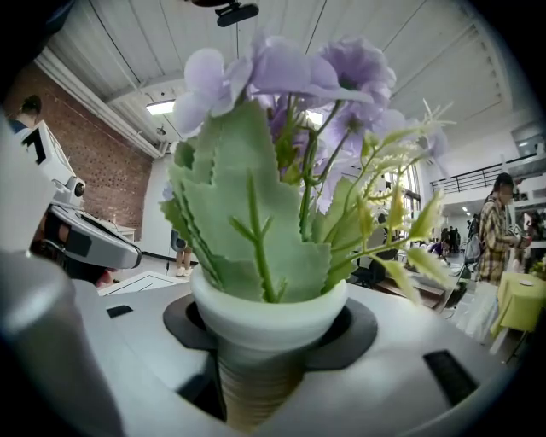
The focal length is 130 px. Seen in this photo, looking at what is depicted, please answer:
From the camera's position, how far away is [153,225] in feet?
8.35

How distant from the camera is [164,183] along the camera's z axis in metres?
2.64

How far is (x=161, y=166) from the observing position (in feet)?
8.67

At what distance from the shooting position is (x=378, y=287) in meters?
1.71

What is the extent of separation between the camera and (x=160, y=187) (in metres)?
2.62

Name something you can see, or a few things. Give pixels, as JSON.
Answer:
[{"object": "white-rimmed ribbed pot", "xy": [264, 316]}]

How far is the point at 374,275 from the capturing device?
1.79 meters
